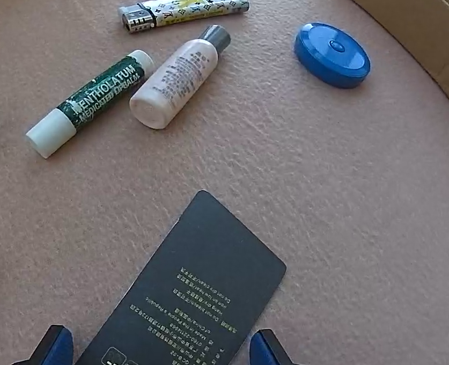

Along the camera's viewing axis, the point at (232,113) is 16.4 centimeters out.
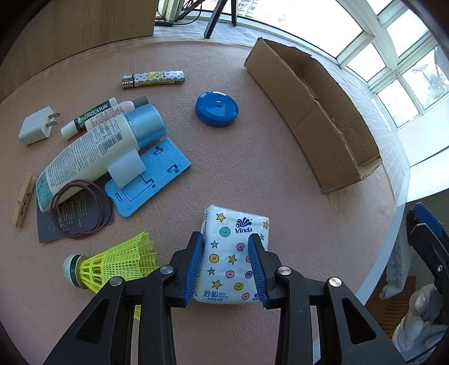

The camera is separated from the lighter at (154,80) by 16.7 centimeters.
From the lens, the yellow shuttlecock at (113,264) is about 9.0 centimeters away.
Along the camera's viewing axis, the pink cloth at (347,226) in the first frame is 15.1 centimeters out.
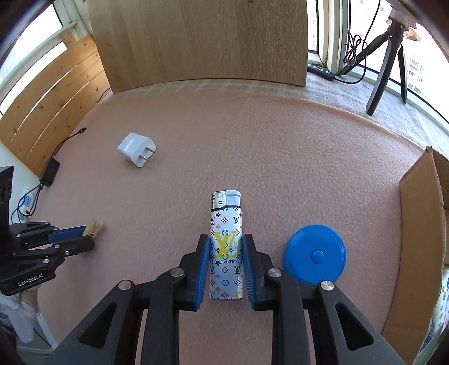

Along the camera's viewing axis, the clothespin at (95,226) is 15.8 centimeters out.
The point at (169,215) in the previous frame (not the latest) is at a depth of 14.0 centimeters.
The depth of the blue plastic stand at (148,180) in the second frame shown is 13.7 centimeters.
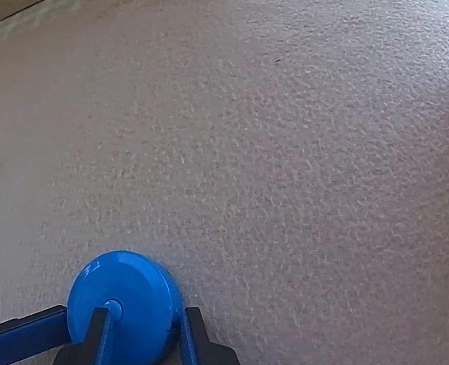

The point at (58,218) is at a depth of 16.0 centimeters.
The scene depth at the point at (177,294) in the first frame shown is 12.1 centimeters.
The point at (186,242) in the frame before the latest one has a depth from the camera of 14.4 centimeters.
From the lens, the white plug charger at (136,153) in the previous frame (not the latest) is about 18.6 centimeters away.
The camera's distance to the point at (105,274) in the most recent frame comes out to 12.1 centimeters.
